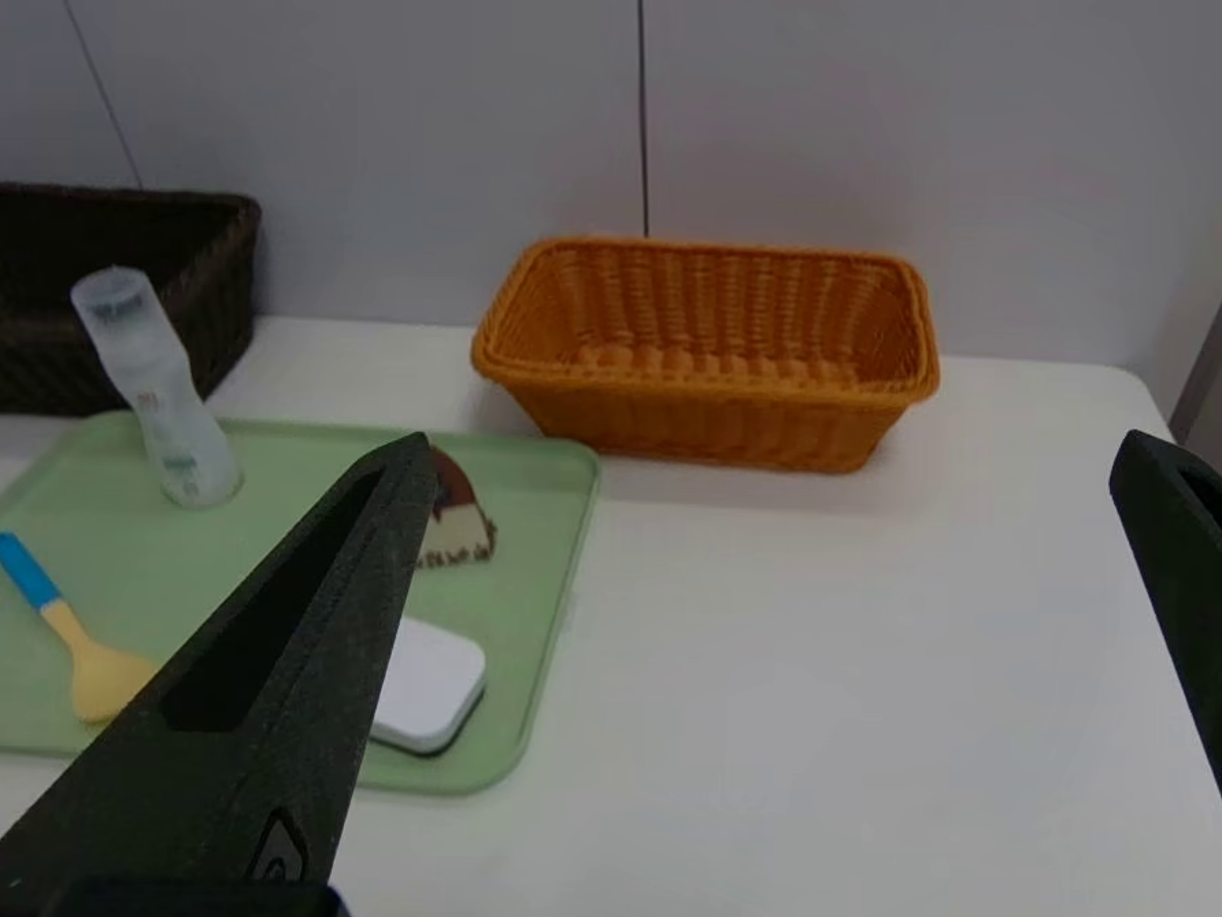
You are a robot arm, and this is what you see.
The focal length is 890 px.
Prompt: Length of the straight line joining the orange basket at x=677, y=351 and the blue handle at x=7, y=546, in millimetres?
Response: 449 millimetres

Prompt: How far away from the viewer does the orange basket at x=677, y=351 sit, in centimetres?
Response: 69.3 centimetres

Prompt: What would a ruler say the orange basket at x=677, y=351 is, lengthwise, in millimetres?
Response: 283 millimetres

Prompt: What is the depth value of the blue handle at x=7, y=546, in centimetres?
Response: 50.8 centimetres

